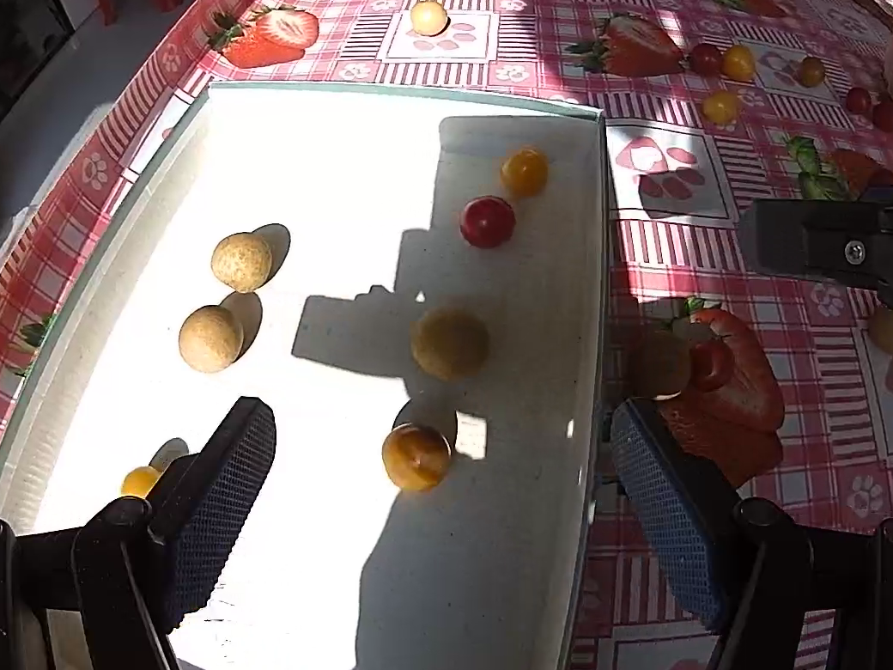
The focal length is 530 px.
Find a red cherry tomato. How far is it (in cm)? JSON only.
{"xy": [487, 222], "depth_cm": 21.1}
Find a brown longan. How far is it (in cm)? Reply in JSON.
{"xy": [450, 343], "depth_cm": 17.4}
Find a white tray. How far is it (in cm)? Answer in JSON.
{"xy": [352, 621], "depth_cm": 14.0}
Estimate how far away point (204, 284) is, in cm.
21.9
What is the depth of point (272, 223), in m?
0.237
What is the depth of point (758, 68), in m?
0.303
